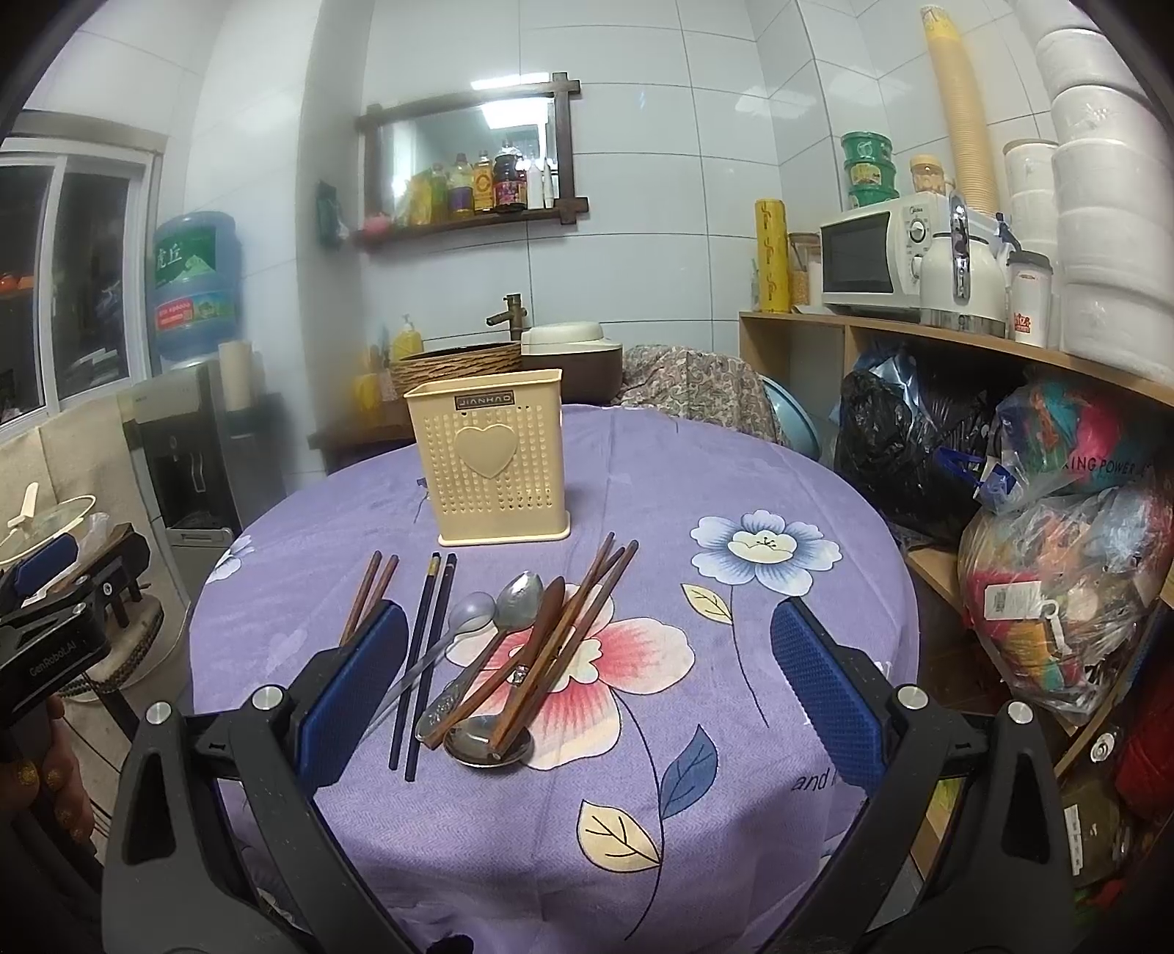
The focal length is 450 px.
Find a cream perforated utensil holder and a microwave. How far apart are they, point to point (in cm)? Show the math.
Cream perforated utensil holder: at (491, 432), depth ≈ 39.1 cm
Microwave: at (874, 249), depth ≈ 76.1 cm
Difference in the image plane ≈ 85.2 cm
Depth difference = 76.1 - 39.1 = 37.0 cm
Straight-line distance = √(difference in the image plane² + depth difference²) = √(85.2² + 37.0²) = 92.9 cm
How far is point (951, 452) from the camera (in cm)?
54.9
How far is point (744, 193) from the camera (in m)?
1.268
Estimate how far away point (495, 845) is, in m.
0.152
